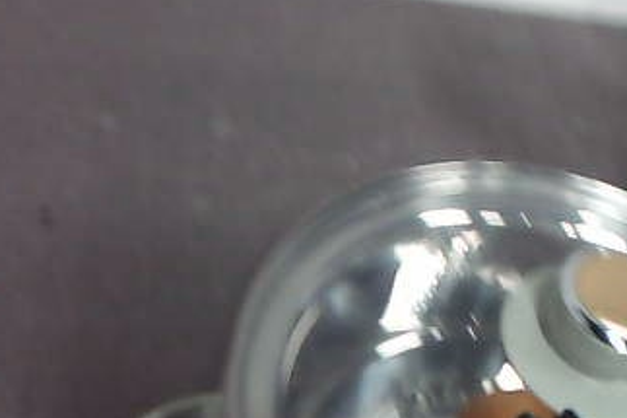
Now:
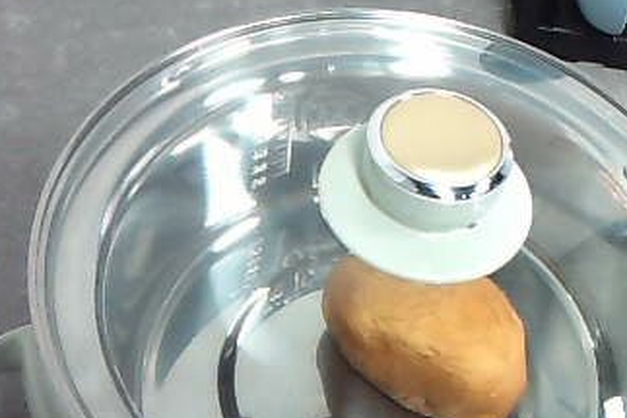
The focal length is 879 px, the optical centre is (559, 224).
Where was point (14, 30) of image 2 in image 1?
[220, 136]
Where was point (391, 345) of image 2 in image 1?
out of view
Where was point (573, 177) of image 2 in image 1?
out of view
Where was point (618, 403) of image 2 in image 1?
out of view
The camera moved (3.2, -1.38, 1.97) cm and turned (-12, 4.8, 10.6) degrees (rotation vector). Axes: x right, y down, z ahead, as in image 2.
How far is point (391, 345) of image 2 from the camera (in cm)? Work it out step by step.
Match in image 1: out of view, so can't triangulate
Depth ≈ 34.2 cm
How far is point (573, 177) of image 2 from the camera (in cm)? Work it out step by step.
Match in image 1: out of view, so can't triangulate
Depth ≈ 39.7 cm
